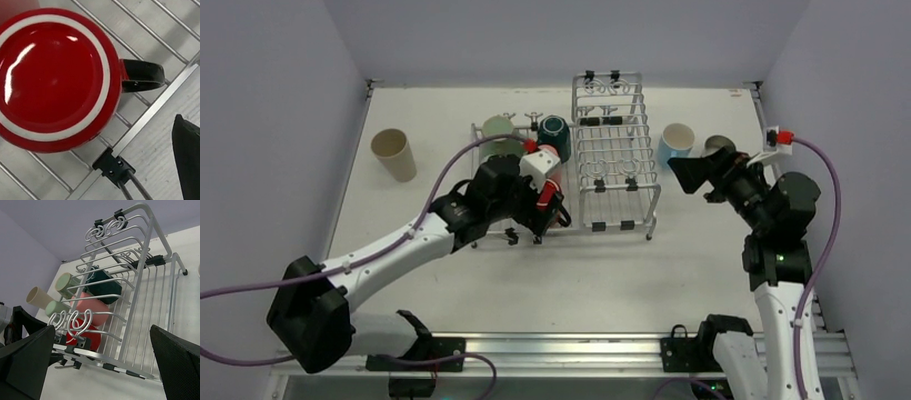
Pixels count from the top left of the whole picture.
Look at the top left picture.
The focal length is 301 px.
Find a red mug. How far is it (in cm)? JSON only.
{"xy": [50, 79], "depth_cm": 16.5}
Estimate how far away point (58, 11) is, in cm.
16.9
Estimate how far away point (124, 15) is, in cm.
30.0
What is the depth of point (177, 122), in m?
0.139
